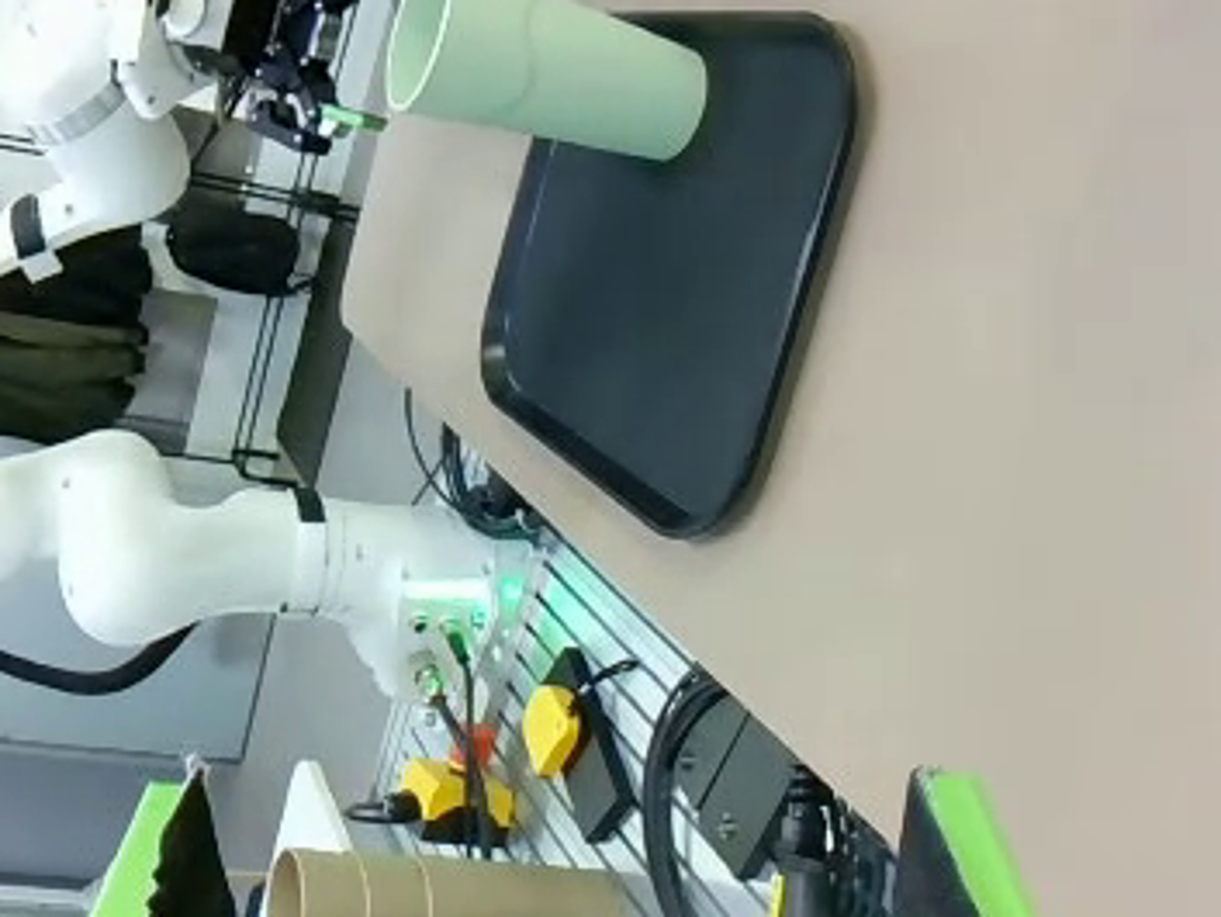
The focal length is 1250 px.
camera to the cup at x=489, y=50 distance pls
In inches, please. roughly 23.2 in
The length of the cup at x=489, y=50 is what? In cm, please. roughly 17.1 cm
